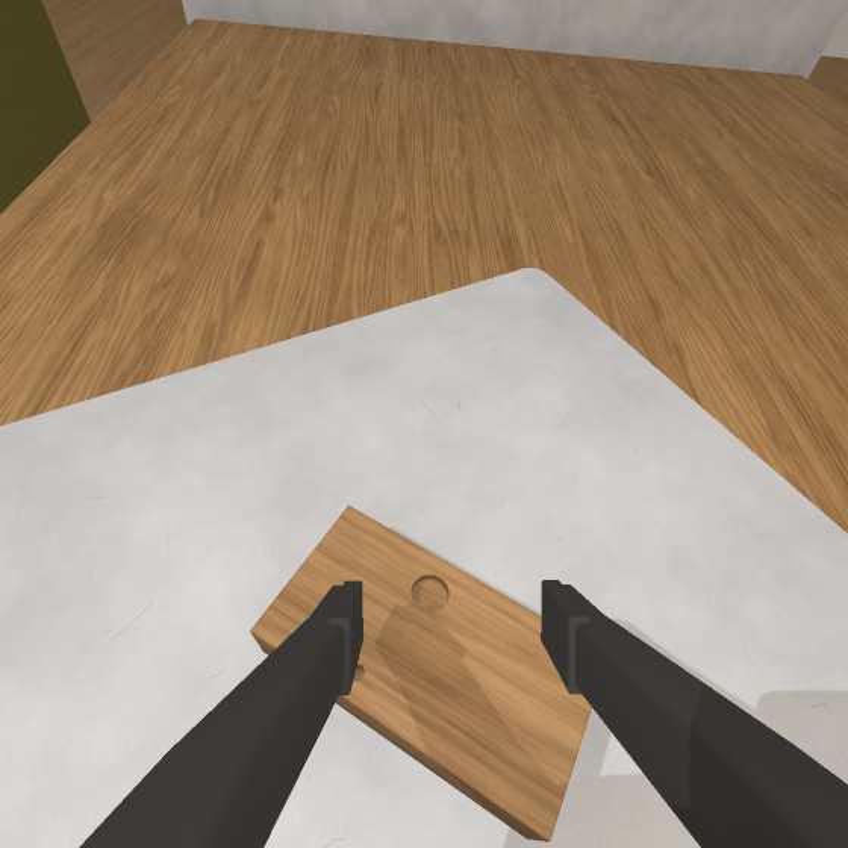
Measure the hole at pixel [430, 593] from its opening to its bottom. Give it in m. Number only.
0.005
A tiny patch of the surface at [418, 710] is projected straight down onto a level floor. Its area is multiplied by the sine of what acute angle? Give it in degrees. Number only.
90
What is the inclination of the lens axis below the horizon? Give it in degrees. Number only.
51
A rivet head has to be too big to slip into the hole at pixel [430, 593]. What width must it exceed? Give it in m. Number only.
0.014
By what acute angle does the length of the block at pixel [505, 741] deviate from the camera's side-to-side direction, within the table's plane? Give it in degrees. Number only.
30
